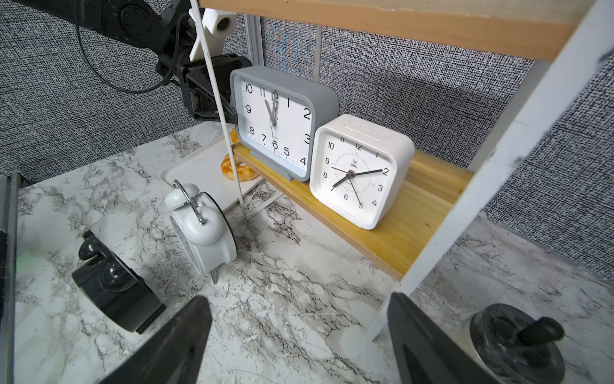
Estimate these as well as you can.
[request] If the gripper were to line up with the black knob at (x=542, y=332), would it shift left or right?
Options: left | right
[reply] right
[request] Along the direction of approach, how far does the black knob at (x=542, y=332) lie ahead of the tips?
Options: 2 inches | 3 inches | 1 inch | 5 inches
[reply] 2 inches
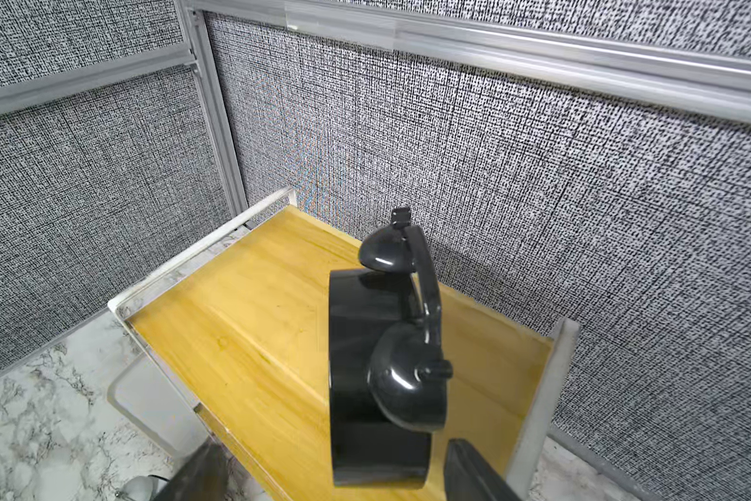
[request] If the gripper were to line up with the black round twin-bell alarm clock at (x=377, y=358), would it shift left or right?
Options: left | right
[reply] right
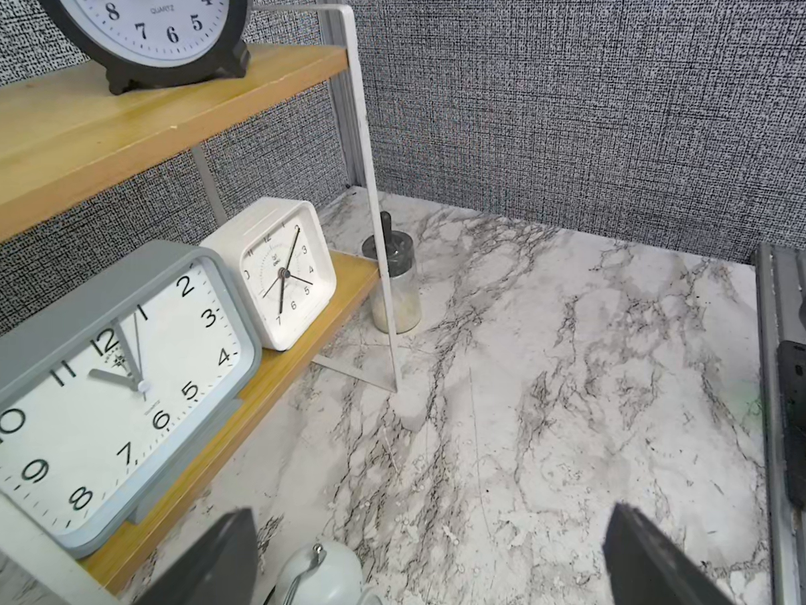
[request] If the gripper were to line up with the white twin-bell clock at (x=324, y=592), would it shift left or right?
Options: right | left
[reply] left
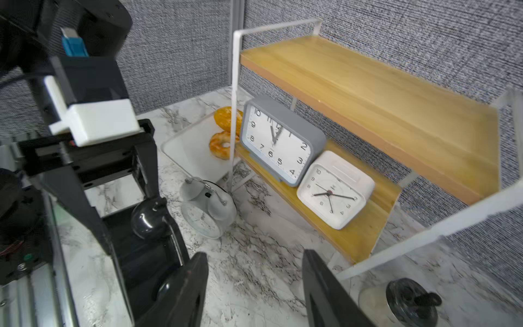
[request] If the gripper were to line up with the black lid at (x=410, y=300), would it shift left or right?
Options: right | left
[reply] right
